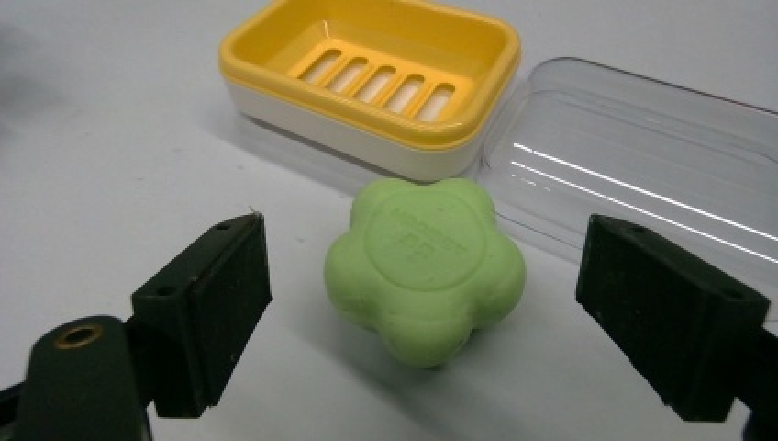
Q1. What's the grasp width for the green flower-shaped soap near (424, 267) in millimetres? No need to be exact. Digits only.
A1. 59

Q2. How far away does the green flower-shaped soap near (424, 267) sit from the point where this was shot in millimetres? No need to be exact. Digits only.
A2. 120

